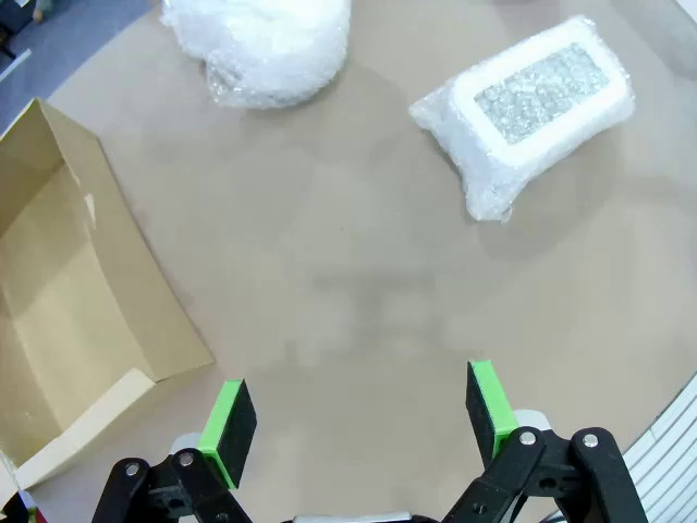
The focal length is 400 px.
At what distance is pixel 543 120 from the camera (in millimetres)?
220

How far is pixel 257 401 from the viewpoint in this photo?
0.266m

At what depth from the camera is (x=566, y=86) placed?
0.221 metres

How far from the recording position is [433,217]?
0.896 ft

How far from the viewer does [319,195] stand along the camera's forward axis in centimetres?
28.0

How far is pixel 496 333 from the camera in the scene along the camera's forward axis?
262 millimetres

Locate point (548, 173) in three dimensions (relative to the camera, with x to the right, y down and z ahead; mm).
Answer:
(150, -72, 271)

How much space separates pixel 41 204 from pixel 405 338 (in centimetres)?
35.5

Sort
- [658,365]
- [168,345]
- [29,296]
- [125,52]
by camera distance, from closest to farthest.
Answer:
[168,345] < [658,365] < [29,296] < [125,52]

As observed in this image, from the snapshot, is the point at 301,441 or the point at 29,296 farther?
the point at 29,296

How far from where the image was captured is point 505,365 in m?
0.259

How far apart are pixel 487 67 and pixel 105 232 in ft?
0.898

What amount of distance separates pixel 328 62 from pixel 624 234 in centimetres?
25.9

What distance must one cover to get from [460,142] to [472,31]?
13.7cm

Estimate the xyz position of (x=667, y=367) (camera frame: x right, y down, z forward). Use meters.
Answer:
(0.263, 0.083, 0.248)

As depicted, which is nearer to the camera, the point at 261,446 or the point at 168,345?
the point at 168,345

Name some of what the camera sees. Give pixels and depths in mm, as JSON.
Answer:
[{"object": "cardboard box", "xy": [65, 327], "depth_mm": 280}]

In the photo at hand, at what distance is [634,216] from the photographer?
26.3cm
